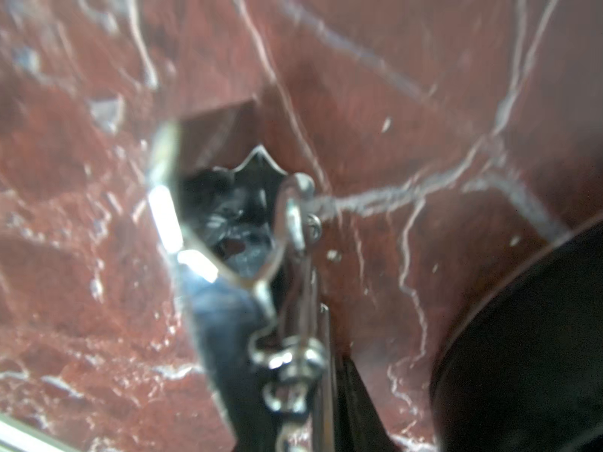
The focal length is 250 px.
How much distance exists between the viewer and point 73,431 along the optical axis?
0.12 m

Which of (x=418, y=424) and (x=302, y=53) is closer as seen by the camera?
(x=302, y=53)

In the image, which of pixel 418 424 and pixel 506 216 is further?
pixel 418 424

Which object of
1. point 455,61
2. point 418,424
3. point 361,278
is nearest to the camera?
point 455,61

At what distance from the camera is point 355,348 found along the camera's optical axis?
9.1cm

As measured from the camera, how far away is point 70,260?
7.9 cm

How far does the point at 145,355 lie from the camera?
95 millimetres

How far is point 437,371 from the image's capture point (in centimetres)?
9.5

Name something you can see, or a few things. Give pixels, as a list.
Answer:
- buckle (295,231)

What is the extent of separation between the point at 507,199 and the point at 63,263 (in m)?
0.13

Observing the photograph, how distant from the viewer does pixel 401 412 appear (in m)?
0.11

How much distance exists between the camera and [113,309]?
87mm

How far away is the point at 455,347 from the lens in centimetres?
8.8

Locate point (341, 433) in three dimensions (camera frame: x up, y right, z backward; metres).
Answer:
(-0.048, 0.010, -0.062)

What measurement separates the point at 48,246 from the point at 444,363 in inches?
5.28

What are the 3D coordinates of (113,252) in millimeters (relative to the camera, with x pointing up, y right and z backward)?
(-7, -56, -78)

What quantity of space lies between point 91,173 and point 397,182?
0.261ft

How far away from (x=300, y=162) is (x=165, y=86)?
0.03 metres
